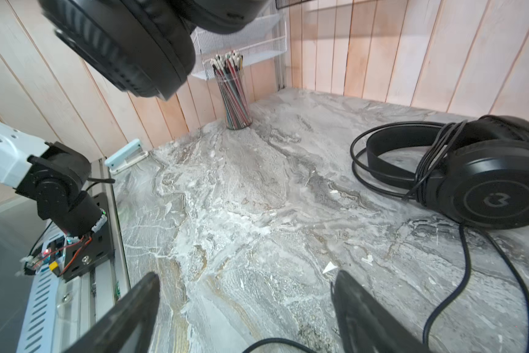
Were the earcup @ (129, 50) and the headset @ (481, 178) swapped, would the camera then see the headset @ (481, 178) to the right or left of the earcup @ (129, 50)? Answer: Left
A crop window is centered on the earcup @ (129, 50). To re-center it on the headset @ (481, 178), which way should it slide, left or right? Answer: Right
